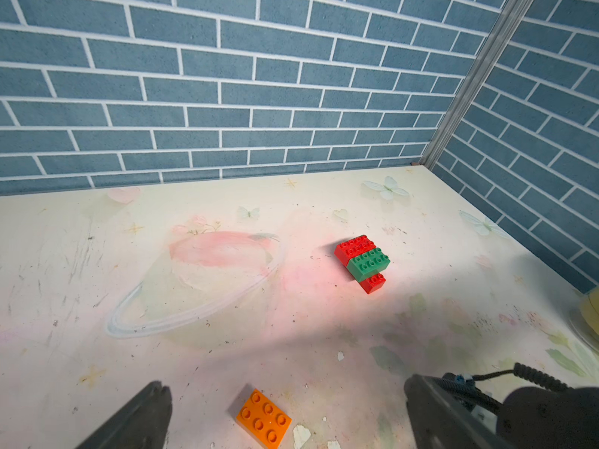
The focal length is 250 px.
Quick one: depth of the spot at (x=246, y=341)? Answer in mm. 308
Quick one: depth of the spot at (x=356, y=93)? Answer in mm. 573
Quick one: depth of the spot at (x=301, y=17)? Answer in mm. 440
